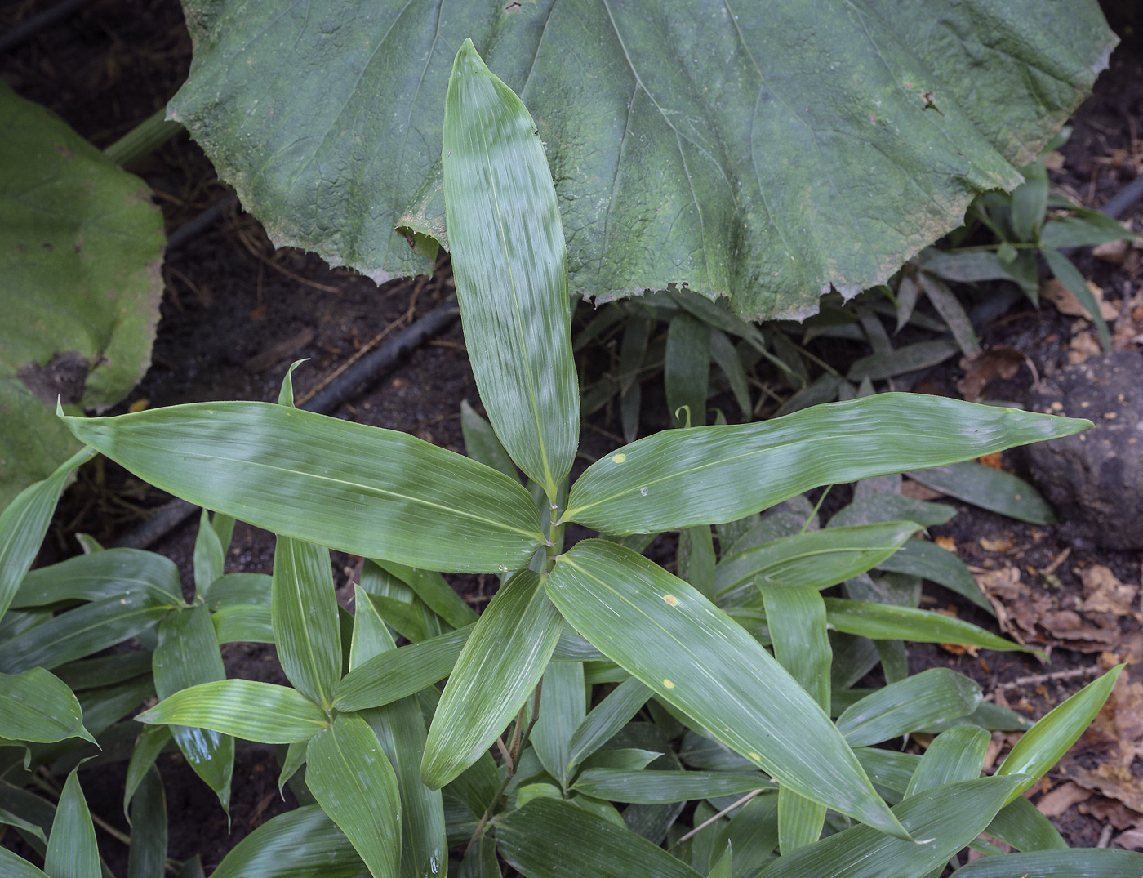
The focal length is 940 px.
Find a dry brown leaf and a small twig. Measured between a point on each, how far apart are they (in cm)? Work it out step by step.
Dry brown leaf: pixel (1074, 303), depth ~ 68.3 cm
Small twig: pixel (719, 815), depth ~ 44.8 cm
Offset in the image plane ~ 40.7 cm
Depth offset = 68.3 - 44.8 = 23.5 cm
Total distance = sqrt(offset in the image plane**2 + depth offset**2) = sqrt(40.7**2 + 23.5**2) = 47.0 cm
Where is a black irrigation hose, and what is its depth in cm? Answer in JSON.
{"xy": [322, 406], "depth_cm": 66.0}
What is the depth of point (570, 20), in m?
0.492
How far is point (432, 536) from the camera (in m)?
0.334
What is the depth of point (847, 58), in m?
0.501
